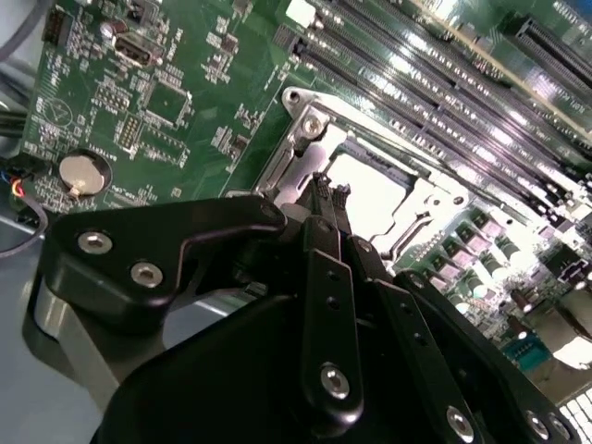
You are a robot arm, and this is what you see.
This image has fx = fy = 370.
Q: How far is pixel (316,111) located from pixel (484,171)?
Options: 16.2 cm | 8.4 cm
A: 8.4 cm
Q: Please report the distance between the lens and pixel (448,95).
Options: 30.7 cm | 7.4 cm | 15.1 cm | 62.7 cm
A: 15.1 cm
Q: Checking: how far is pixel (144,76) from pixel (272,121)?
Options: 9.5 cm | 5.6 cm
A: 5.6 cm
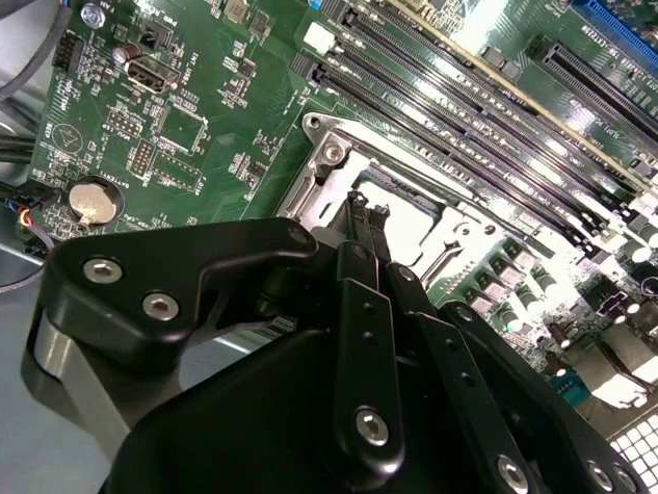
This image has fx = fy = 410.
Q: How far is pixel (166,74) located from pixel (351,247)?
Options: 10.0 cm | 5.7 cm | 3.2 cm
A: 10.0 cm
Q: Please report the distance between the lens and pixel (351,247).
Options: 25.0 cm | 12.6 cm
A: 12.6 cm
Q: Checking: how far is pixel (82,281) from pixel (40,172)?
Options: 14.2 cm | 30.6 cm | 65.9 cm
A: 14.2 cm
